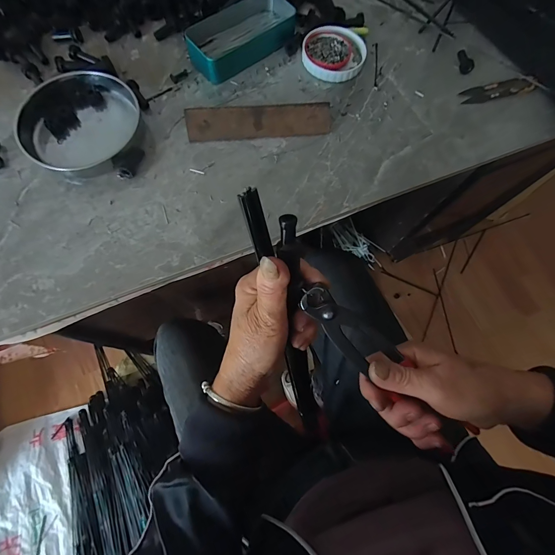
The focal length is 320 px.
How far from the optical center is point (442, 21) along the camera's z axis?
1.601 feet

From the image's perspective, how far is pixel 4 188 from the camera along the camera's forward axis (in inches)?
14.87

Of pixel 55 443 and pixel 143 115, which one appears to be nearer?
pixel 143 115

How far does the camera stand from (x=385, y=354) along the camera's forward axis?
0.270m

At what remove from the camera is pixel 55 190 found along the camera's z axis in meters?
0.378

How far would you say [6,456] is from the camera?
96.7 centimetres

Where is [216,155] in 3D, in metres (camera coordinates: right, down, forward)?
(-0.077, -0.155, 0.403)

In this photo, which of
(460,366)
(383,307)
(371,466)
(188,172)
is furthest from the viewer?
(383,307)

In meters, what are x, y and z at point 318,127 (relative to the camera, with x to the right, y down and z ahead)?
(0.053, -0.197, 0.416)

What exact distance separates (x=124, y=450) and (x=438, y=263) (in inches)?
48.28

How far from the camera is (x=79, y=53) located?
17.21 inches

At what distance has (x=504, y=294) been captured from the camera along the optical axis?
1.224 metres

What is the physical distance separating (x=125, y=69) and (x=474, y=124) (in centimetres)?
49.5

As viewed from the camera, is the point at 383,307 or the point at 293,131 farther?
the point at 383,307

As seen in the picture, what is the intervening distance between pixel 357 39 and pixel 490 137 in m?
0.235

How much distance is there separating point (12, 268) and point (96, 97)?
0.803 feet

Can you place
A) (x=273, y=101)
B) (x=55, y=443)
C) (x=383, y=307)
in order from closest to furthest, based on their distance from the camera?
(x=273, y=101) < (x=383, y=307) < (x=55, y=443)

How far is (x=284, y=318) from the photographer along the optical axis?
256 millimetres

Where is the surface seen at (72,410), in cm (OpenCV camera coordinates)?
(-67.2, 43.5, 104.0)

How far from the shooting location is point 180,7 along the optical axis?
1.488 feet

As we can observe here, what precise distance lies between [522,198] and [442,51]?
874mm

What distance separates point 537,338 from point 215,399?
1416 millimetres

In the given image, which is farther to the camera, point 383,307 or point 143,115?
point 383,307
